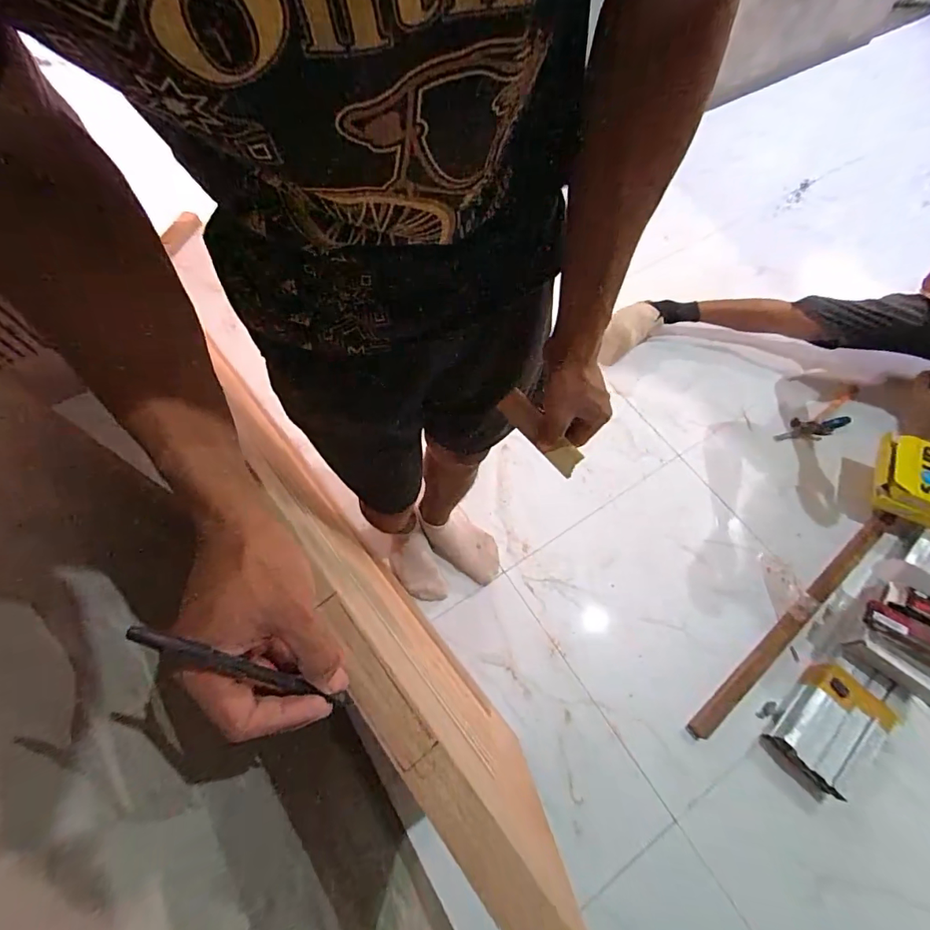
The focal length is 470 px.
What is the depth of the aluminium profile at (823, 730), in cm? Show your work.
Edge pixels: (890, 683), (812, 793)
True span: about 27.1 cm
Apparent span = sqrt((890 - 812)^2 + (793 - 683)^2) = 135 px
Distance = focal length * true span / apparent span = 470 * 27.1 / 135 = 94.3 cm
